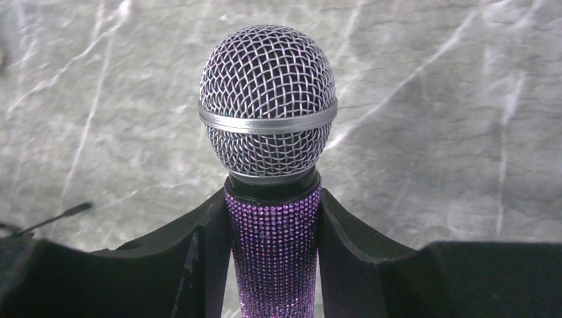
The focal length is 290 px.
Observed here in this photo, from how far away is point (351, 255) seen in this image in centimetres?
6.5

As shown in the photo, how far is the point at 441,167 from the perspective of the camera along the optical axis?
193 mm

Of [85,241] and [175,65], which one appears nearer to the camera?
[175,65]

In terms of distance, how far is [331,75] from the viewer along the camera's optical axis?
0.102 meters

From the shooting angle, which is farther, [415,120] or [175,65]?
[175,65]

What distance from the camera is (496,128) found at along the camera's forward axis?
0.179m

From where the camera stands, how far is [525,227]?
18.3 centimetres

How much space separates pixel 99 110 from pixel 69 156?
0.071m

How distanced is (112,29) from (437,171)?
300 millimetres

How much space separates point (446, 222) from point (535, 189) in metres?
0.055

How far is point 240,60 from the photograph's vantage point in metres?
0.090

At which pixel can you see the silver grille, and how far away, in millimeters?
(268,99), 88 millimeters

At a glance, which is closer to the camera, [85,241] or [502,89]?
[502,89]

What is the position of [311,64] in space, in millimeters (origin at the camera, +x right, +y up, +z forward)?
(8, 30, 93)

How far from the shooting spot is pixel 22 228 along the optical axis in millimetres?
361

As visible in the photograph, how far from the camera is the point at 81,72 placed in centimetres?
28.4

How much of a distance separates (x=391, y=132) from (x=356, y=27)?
0.076 metres

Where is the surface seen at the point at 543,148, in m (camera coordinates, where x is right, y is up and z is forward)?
(0.157, 0.005, 0.173)
